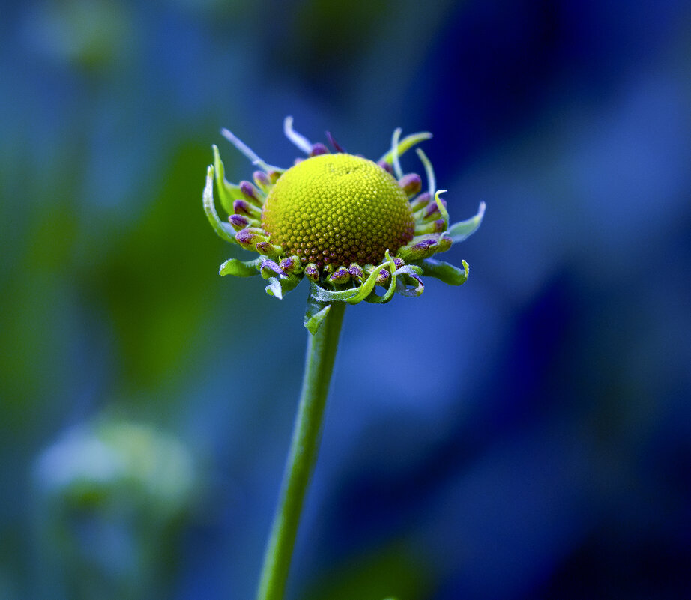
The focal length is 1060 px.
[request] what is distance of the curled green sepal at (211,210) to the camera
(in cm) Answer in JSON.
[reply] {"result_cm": 9}
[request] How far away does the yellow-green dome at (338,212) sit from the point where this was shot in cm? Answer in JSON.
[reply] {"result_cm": 9}
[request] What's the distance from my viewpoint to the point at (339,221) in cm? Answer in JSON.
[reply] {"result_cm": 9}
